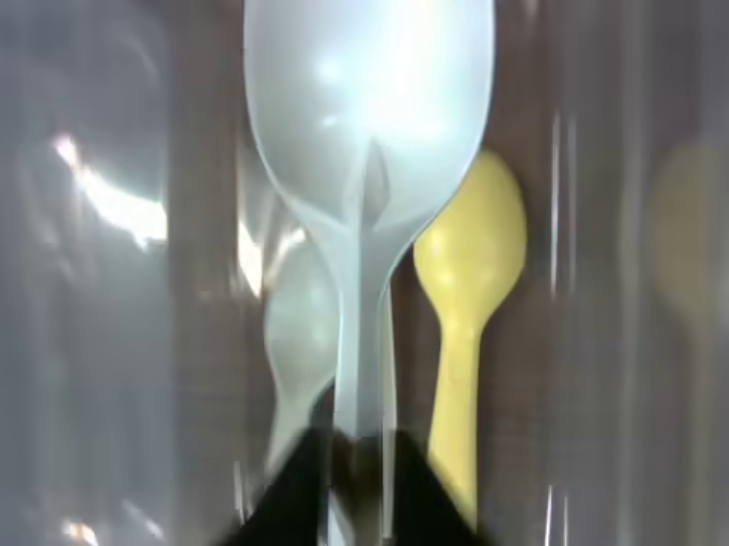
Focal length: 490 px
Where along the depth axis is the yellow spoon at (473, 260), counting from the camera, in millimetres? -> 152 mm
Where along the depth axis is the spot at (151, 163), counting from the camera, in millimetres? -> 195 mm
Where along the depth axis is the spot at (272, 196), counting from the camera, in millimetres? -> 183 mm
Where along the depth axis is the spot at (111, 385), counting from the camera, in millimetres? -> 204 mm
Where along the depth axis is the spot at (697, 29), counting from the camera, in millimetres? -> 149 mm
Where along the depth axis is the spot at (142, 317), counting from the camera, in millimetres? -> 199 mm
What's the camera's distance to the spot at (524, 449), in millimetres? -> 165 mm
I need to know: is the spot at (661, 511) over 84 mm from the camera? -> yep
